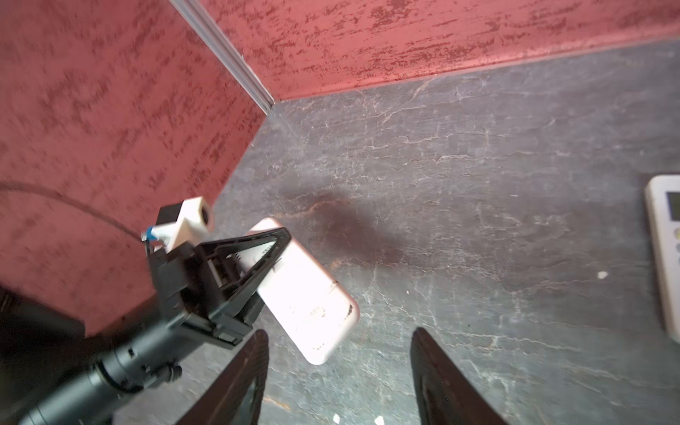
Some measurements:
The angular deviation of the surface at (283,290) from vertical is 68°.
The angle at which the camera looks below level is 50°.
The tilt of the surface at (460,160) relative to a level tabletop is 0°.
